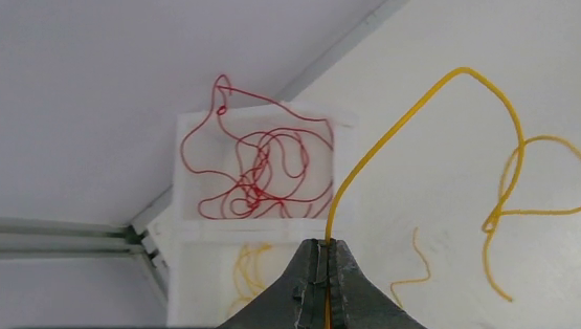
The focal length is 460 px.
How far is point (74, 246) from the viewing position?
530 mm

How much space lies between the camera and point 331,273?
108 millimetres

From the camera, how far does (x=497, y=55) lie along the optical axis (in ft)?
1.466

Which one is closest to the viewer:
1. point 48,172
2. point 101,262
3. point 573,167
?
point 573,167

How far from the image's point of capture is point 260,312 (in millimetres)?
85

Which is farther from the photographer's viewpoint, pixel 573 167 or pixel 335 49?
pixel 335 49

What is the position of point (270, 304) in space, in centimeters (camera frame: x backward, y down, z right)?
(-8.9, 2.8, -0.4)

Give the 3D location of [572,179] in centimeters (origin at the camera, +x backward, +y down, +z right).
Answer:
(-39.9, 1.4, 26.2)

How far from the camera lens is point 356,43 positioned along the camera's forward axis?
514mm

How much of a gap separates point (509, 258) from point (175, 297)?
32.7 cm

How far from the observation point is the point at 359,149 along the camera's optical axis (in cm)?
48.6

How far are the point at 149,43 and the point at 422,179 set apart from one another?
0.282m

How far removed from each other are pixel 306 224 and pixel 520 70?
0.853ft

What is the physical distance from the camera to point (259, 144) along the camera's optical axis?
530 millimetres

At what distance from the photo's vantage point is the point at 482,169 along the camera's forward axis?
0.434m

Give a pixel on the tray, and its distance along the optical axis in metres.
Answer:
[190,233], 0.462 metres

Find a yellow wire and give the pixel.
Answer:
[407, 113]

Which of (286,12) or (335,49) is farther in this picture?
(335,49)

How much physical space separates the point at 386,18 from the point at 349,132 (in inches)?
5.54
